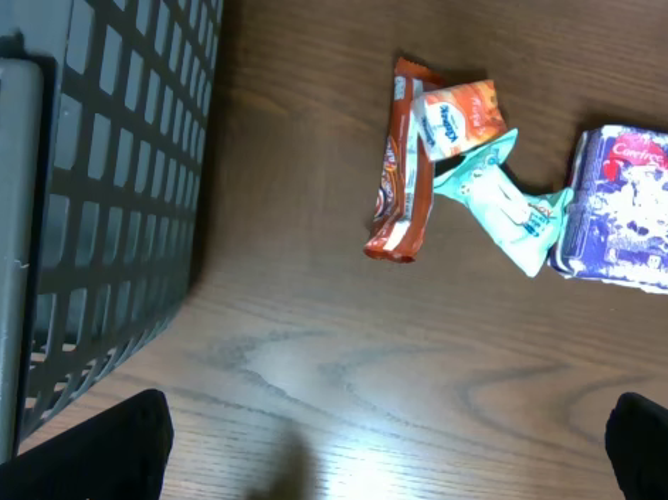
Compared with the small orange packet at 457,111, which side is the purple packet at 653,177 on in the image, left or right?

Right.

In the photo, which way is toward the small orange packet at 457,111 for the gripper, vertically speaking?

Up.

